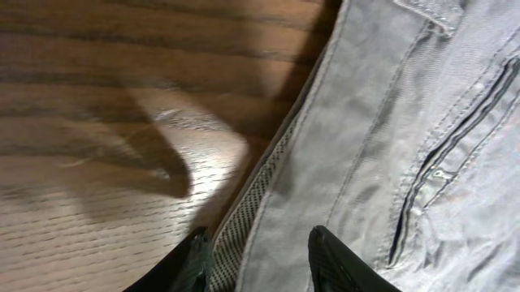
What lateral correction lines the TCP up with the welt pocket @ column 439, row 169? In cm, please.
right: 10.5 centimetres
